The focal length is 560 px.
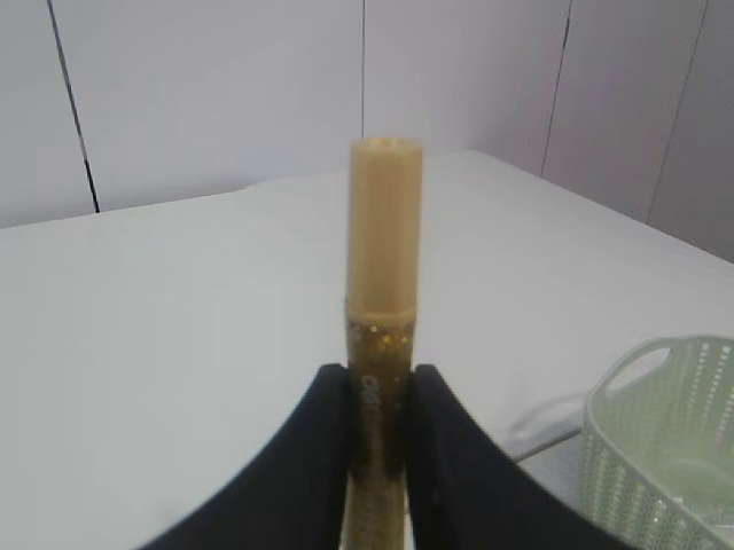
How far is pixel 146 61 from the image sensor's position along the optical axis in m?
0.719

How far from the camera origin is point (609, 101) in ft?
3.504

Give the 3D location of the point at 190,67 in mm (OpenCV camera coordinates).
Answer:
(-232, -247, 744)

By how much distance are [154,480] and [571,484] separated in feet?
0.895

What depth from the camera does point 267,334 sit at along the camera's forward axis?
51.5 centimetres

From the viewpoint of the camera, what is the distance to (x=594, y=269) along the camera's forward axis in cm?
62.4

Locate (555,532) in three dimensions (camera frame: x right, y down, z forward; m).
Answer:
(0.021, 0.031, 0.064)

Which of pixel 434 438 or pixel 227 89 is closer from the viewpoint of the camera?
pixel 434 438

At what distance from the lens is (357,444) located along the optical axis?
11.1 centimetres

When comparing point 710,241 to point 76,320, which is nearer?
point 76,320

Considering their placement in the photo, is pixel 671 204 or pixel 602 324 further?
pixel 671 204

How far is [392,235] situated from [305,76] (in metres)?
0.765

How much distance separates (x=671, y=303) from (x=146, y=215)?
2.057ft

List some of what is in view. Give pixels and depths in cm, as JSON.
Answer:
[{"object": "basket", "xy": [677, 447], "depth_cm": 38.5}, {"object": "gold glitter glue stick", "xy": [384, 229], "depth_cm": 9.7}]

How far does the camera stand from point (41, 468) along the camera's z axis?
1.250 ft

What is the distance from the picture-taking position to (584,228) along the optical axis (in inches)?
28.12

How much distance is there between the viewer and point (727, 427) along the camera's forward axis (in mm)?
374

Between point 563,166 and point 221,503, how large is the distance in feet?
3.661
